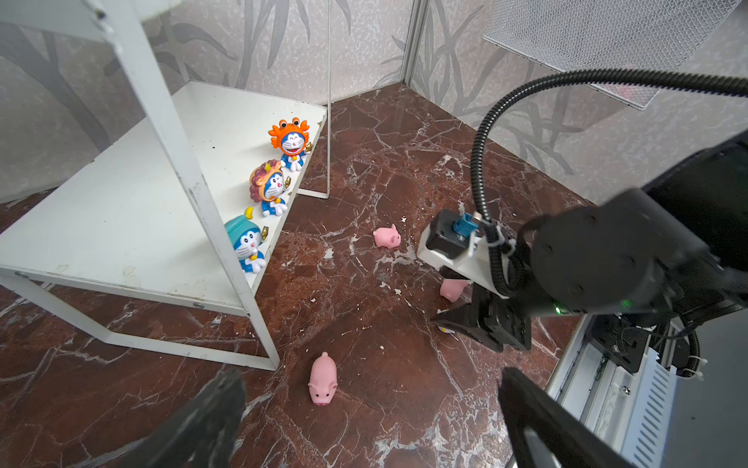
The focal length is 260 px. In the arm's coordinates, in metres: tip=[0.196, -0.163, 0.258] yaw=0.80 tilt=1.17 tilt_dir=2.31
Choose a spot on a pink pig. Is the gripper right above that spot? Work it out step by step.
Pink pig: pixel (323, 379)
Spot straight below the gripper: (340, 443)
Gap right in the image ≈ -0.024 m
Gap up in the image ≈ 0.053 m
Image right, in the arm's axes = (cos(yaw), sin(yaw)) = (cos(0.80), sin(0.80)) = (0.697, 0.717)
Image up, in the arm's axes = (-sin(yaw), cos(yaw)) = (-0.717, 0.697)
Move = gap right × image right + gap up × image up = -0.024 × (0.697, 0.717) + 0.053 × (-0.717, 0.697) = (-0.055, 0.020) m
Target = tip + move = (0.196, -0.163) + (-0.055, 0.020) = (0.141, -0.143) m
Length of the move = √((-0.055)² + 0.020²) = 0.059 m
Lined up (within 0.02 m)? 0.059 ≥ 0.02, so no
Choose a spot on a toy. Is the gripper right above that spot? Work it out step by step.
Toy: pixel (266, 179)
Spot straight below the gripper: (340, 443)
Gap right in the image ≈ -0.081 m
Gap up in the image ≈ 0.154 m
Image right, in the arm's axes = (cos(yaw), sin(yaw)) = (cos(0.80), sin(0.80)) = (0.697, 0.717)
Image up, in the arm's axes = (-sin(yaw), cos(yaw)) = (-0.717, 0.697)
Move = gap right × image right + gap up × image up = -0.081 × (0.697, 0.717) + 0.154 × (-0.717, 0.697) = (-0.167, 0.049) m
Target = tip + move = (0.196, -0.163) + (-0.167, 0.049) = (0.029, -0.114) m
Length of the move = √((-0.167)² + 0.049²) = 0.174 m
Lined up (within 0.02 m)? 0.174 ≥ 0.02, so no
